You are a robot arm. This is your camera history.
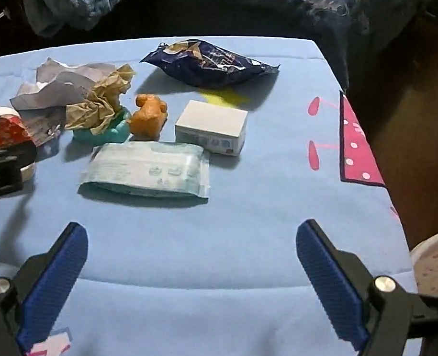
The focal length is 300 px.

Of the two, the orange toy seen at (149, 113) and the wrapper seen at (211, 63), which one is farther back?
the wrapper
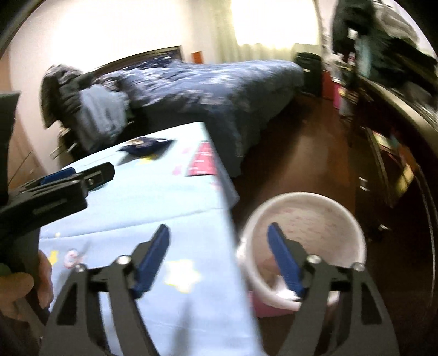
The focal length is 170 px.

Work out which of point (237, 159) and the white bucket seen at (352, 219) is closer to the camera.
the white bucket seen at (352, 219)
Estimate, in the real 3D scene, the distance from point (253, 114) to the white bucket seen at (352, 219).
about 73.0 cm
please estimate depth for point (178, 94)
about 64.5 cm
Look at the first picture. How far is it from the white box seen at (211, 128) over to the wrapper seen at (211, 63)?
about 10.8 cm
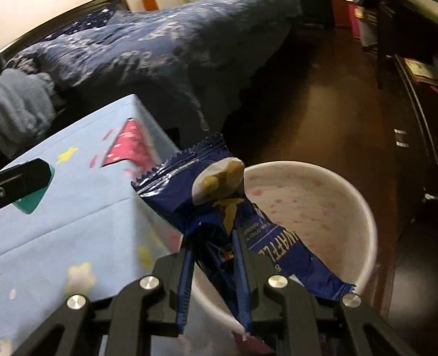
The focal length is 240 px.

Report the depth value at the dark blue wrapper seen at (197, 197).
about 10.7 cm
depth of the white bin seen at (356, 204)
about 24.8 cm
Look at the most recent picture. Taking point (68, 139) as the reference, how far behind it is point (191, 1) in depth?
about 239.0 cm
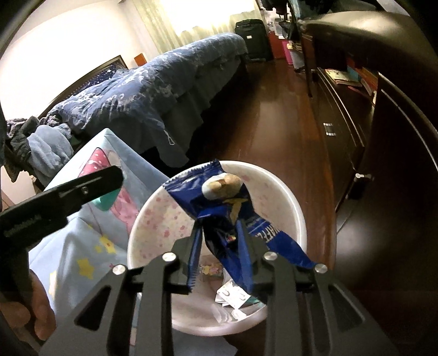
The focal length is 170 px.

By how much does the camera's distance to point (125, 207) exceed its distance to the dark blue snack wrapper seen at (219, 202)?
about 16.4 cm
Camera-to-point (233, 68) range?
about 135.3 cm
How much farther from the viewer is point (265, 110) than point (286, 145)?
about 27.2 cm
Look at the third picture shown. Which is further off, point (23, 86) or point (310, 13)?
point (310, 13)
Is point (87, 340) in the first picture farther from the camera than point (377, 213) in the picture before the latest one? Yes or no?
no
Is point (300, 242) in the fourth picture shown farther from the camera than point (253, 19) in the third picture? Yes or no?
no
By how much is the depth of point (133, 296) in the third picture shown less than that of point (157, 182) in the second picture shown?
20.1 cm
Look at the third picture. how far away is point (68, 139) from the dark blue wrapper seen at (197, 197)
about 41.5 cm
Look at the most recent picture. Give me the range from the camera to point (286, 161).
about 75.1 cm
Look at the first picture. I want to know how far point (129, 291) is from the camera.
about 15.9 cm
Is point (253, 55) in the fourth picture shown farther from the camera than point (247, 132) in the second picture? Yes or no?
yes
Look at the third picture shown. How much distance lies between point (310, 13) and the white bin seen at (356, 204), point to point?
about 267.9 cm
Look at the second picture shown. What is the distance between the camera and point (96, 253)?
about 17.3 cm
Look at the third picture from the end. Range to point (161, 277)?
about 14.9 cm
